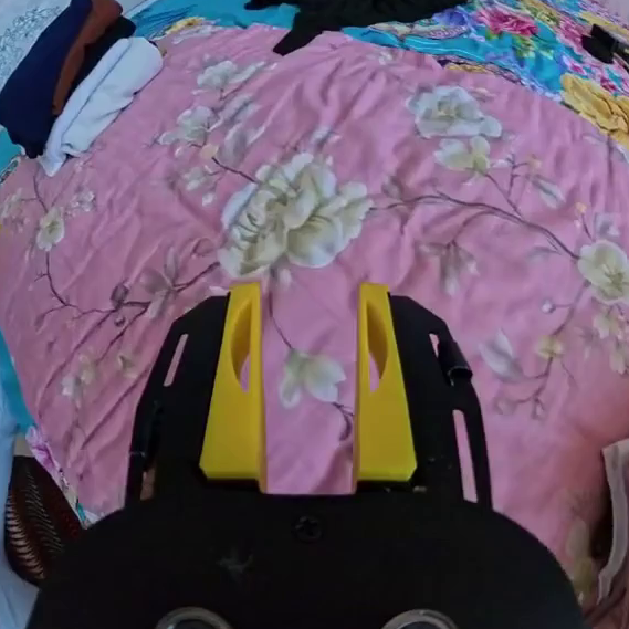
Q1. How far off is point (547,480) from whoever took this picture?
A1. 0.194 meters

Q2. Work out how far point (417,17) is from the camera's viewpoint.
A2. 0.428 meters

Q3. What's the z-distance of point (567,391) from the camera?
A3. 0.213 meters

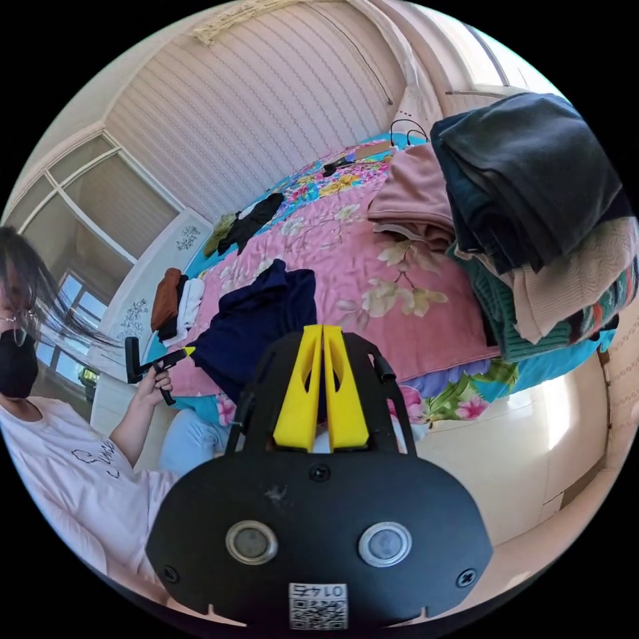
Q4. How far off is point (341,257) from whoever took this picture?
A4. 0.455 meters

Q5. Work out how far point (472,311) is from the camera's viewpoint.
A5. 0.237 meters

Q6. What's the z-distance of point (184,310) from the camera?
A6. 0.747 meters

